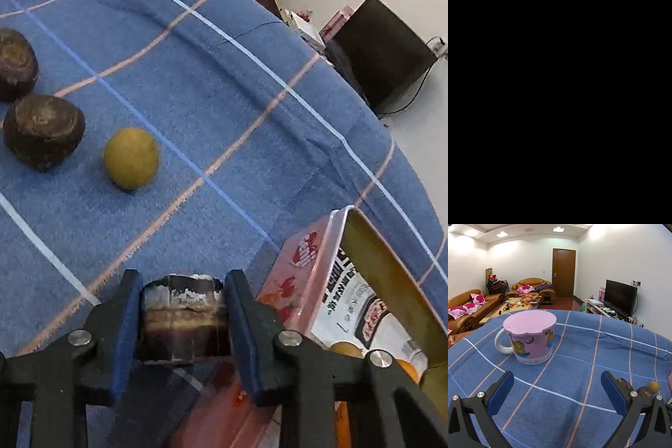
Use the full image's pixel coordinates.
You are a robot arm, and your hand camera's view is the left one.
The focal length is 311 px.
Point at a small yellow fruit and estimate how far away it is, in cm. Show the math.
Location: (131, 158)
Edges: (131, 127), (131, 191)
Size in the image = 191 - 127 = 64 px
True size ≈ 3.0 cm
Depth = focal length · true size / size in the image = 311 · 3.0 / 64 = 14.6 cm
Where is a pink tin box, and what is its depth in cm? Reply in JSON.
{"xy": [299, 261], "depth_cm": 14.3}
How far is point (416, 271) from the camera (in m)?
0.184
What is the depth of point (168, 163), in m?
0.168
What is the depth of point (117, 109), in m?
0.172
